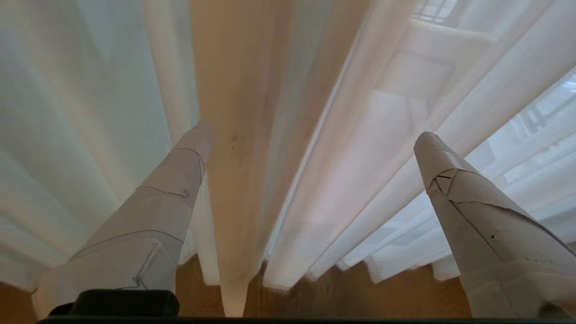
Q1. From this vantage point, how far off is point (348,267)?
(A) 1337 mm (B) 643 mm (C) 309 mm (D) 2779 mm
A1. A

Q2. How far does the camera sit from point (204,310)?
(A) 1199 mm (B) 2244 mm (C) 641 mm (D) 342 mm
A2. A

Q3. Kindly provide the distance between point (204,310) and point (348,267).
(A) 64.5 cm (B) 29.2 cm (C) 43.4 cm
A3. A

